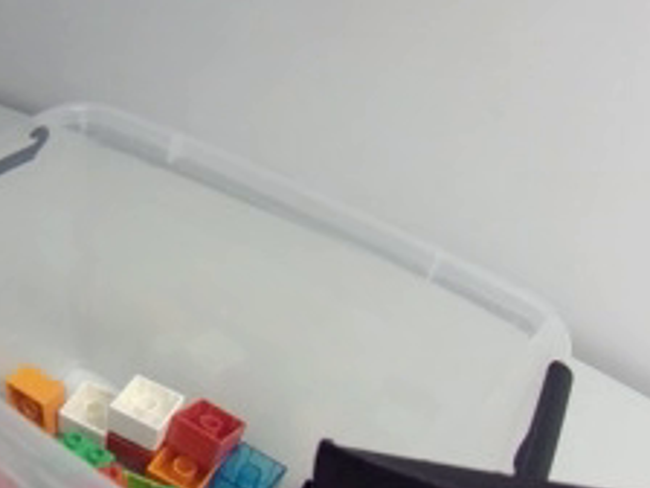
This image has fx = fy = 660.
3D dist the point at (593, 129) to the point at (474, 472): 0.47 metres
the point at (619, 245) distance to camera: 0.52 metres
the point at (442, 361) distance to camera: 0.30 metres
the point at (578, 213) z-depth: 0.52 metres
